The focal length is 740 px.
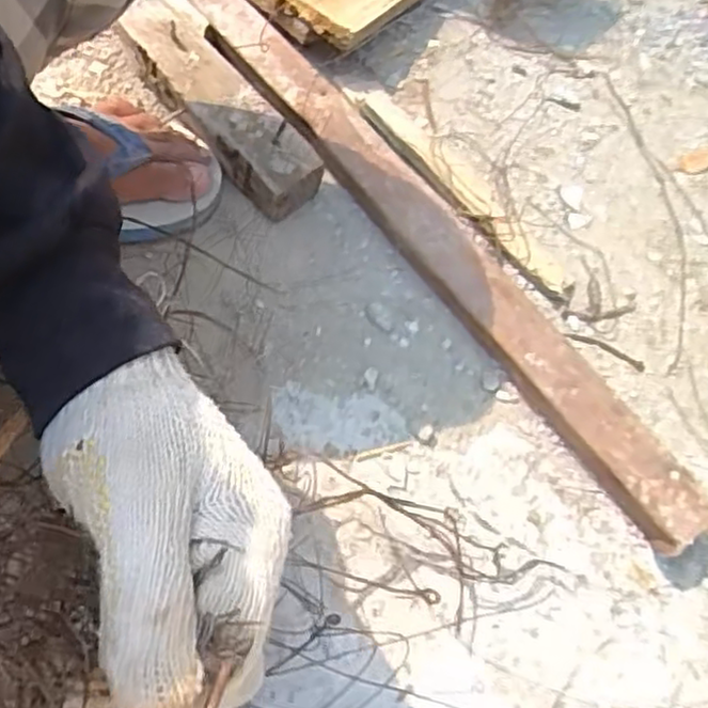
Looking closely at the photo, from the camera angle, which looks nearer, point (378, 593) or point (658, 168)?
point (378, 593)

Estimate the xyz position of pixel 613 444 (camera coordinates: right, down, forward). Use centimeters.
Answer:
(13.8, 4.5, 46.9)

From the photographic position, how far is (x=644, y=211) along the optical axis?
1.839 feet

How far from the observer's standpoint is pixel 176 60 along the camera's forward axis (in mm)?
498

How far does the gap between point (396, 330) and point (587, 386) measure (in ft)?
0.379

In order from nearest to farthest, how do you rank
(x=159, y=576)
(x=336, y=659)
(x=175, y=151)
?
1. (x=159, y=576)
2. (x=336, y=659)
3. (x=175, y=151)

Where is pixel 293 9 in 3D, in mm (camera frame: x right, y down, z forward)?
(-44, -259, 522)

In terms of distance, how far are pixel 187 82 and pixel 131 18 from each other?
78 mm

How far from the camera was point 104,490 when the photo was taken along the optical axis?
0.721 feet

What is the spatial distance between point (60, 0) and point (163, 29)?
24.6cm

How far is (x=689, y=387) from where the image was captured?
528mm

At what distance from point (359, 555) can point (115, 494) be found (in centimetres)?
26.8

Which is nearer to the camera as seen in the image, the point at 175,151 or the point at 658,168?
the point at 175,151

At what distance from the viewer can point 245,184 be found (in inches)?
20.00

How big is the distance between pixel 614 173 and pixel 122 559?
0.468m

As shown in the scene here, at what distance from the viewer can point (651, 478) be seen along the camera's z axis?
18.38 inches

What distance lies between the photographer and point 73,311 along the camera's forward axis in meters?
0.242

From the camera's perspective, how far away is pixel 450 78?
0.575 m

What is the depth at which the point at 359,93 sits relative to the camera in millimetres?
546

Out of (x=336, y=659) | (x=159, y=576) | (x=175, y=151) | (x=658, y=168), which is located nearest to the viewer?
(x=159, y=576)

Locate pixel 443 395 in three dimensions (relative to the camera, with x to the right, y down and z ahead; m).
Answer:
(0.052, 0.022, 0.504)

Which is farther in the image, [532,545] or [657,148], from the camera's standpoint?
[657,148]

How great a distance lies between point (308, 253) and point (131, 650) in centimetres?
35.0
